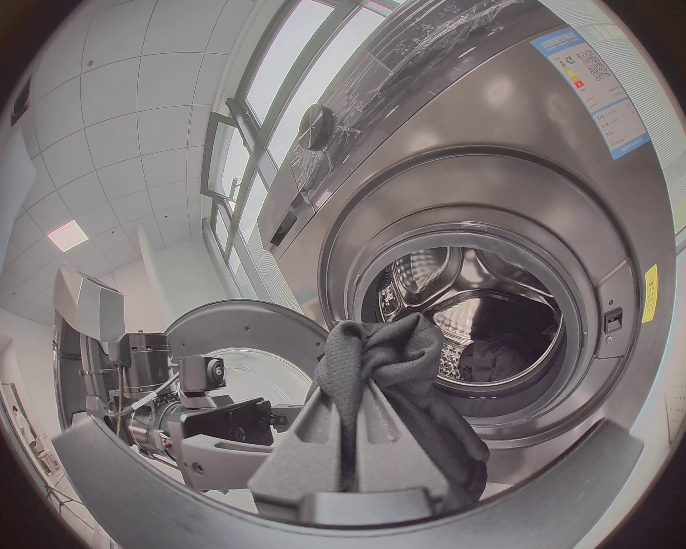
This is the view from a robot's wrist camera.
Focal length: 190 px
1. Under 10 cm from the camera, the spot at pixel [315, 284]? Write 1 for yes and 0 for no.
0
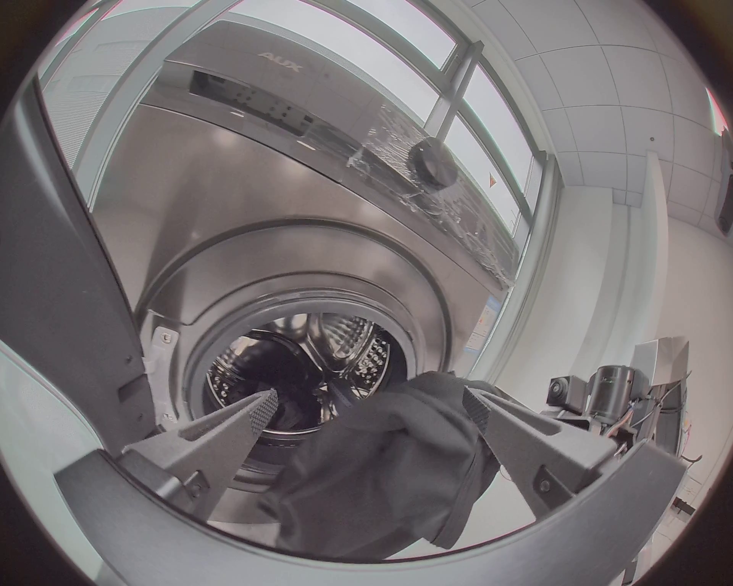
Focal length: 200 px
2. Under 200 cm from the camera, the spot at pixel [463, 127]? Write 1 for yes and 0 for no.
1
